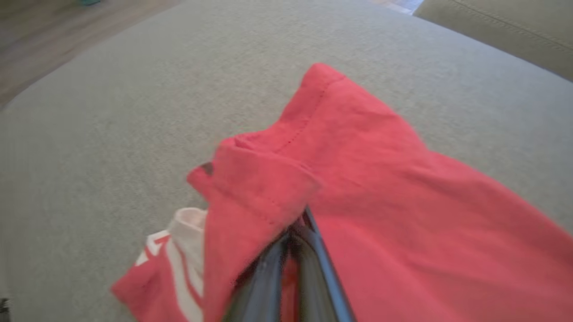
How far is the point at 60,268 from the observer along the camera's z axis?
0.532 ft

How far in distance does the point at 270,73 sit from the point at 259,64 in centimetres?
2.4

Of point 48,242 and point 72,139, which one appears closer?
point 48,242

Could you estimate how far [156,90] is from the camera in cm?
24.1

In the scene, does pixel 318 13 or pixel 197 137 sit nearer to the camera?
pixel 197 137

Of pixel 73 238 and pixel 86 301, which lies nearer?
pixel 86 301

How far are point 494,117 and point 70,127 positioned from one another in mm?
404

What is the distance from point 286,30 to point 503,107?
23.4 centimetres

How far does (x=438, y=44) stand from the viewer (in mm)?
214

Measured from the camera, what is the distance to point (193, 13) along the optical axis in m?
0.298

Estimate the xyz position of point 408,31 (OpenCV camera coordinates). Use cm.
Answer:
(13.2, -16.1, 23.5)

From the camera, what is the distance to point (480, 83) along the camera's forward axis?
17.4 cm

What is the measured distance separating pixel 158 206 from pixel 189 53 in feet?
0.703

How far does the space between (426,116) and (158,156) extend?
214 mm

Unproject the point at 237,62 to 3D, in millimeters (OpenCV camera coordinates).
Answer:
(-54, -129, 241)

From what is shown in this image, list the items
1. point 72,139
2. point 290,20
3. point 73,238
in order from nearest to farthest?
point 73,238
point 72,139
point 290,20

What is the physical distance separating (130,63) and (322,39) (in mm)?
246

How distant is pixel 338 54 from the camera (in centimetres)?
22.1

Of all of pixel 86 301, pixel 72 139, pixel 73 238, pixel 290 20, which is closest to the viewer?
pixel 86 301

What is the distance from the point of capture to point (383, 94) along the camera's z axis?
0.585 ft

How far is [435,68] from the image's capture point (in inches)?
7.49

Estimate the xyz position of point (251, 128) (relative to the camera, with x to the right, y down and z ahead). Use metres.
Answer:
(-0.029, -0.042, 0.181)

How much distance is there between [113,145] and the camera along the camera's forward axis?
0.208 m
